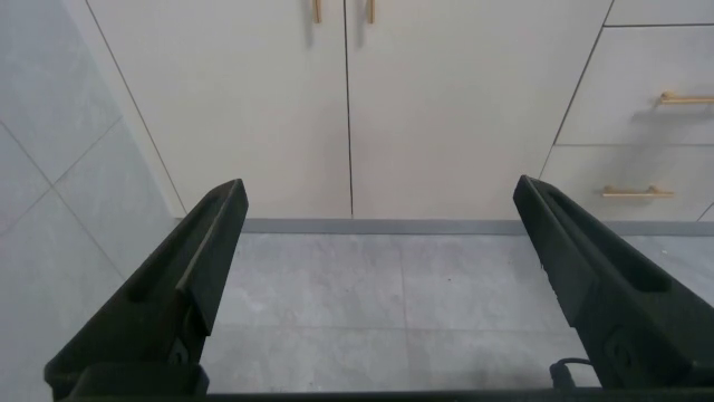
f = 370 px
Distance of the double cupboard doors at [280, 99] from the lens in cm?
around 69.7 centimeters
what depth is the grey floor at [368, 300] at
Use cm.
around 88.7 centimeters
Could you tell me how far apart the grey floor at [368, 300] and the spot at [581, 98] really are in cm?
around 62.5 centimeters
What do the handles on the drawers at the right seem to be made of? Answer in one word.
Metal
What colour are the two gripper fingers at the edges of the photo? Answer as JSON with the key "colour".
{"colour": "black"}
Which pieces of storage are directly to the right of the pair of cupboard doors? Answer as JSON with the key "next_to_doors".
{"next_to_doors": "drawers"}
